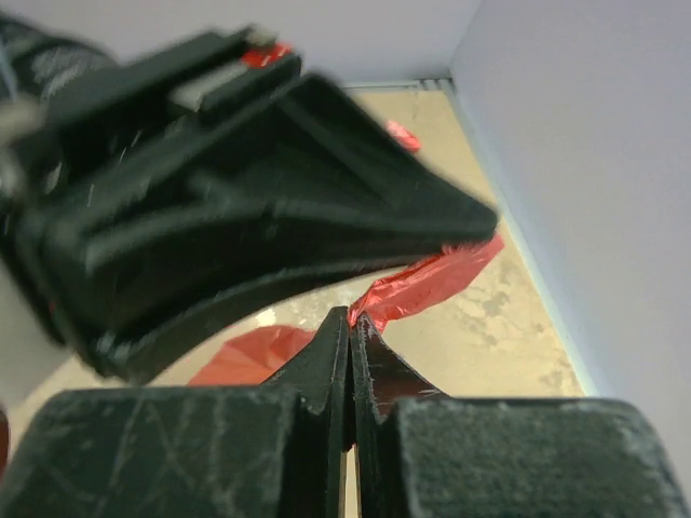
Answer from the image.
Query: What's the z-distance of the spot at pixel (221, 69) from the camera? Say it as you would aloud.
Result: twelve centimetres
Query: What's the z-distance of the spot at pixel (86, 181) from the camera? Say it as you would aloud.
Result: nine centimetres
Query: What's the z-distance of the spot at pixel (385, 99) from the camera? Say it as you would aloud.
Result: seventy-two centimetres
